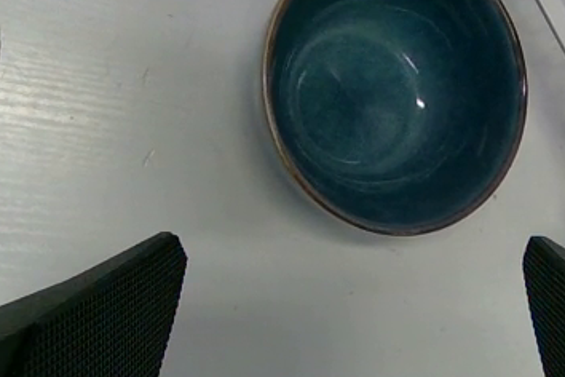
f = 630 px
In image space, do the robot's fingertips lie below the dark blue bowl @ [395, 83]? Yep.
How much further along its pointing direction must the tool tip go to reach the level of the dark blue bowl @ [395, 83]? 18.0 centimetres ahead.
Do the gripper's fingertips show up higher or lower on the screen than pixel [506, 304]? The gripper's fingertips are higher in the photo.
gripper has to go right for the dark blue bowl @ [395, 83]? yep
